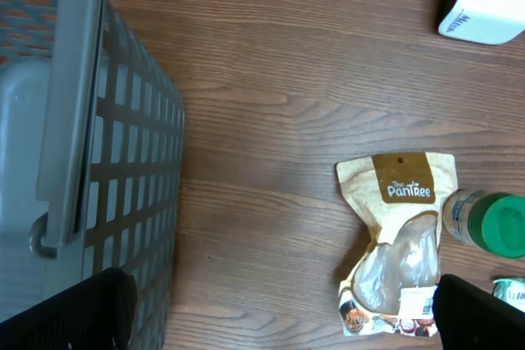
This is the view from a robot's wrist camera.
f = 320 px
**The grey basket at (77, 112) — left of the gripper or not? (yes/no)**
yes

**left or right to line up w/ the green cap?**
right

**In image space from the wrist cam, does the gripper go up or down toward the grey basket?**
up

